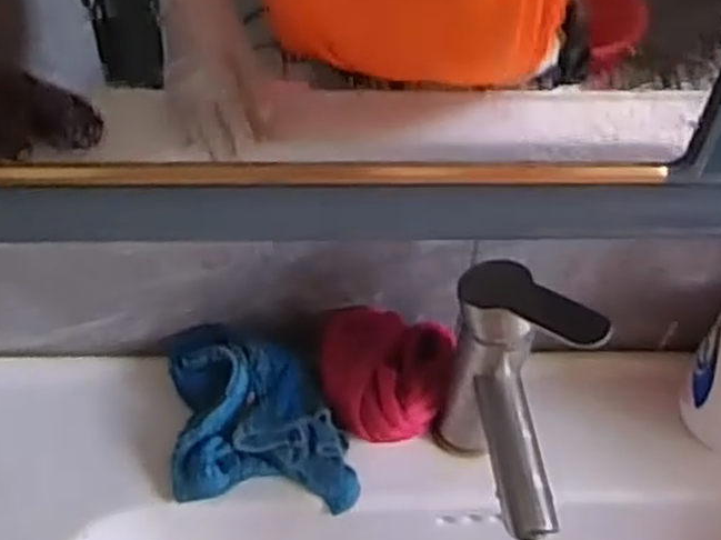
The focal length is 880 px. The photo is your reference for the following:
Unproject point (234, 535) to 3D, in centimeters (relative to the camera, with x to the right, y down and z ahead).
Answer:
(-9.3, 19.6, 65.1)

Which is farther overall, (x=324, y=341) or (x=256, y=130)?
(x=256, y=130)

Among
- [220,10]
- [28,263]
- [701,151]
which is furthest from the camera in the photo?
[220,10]

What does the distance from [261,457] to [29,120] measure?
0.348m

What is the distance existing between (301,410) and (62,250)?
18.8cm

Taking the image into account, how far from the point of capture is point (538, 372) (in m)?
0.696

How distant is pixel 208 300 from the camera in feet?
1.990

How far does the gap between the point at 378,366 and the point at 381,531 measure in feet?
0.566

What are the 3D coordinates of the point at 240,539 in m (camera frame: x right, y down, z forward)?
(-0.089, 0.199, 0.652)

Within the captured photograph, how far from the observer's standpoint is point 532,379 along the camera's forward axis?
696 millimetres

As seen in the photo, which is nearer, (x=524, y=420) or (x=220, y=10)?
(x=524, y=420)

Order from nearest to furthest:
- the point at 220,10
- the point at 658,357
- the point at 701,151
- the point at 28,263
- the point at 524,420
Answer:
the point at 701,151
the point at 524,420
the point at 28,263
the point at 658,357
the point at 220,10

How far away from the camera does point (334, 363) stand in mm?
596

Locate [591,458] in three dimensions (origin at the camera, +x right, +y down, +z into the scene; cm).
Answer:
(17.9, 14.6, 67.6)

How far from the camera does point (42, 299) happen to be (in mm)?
602

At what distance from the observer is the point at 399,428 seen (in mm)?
598

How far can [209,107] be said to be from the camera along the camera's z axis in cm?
75.6

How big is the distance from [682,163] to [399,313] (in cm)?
26.2

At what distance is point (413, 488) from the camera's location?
27.54 inches

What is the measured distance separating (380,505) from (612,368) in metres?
0.210

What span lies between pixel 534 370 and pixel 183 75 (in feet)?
1.253

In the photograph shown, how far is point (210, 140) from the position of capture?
761 millimetres

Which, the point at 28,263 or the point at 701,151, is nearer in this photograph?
the point at 701,151
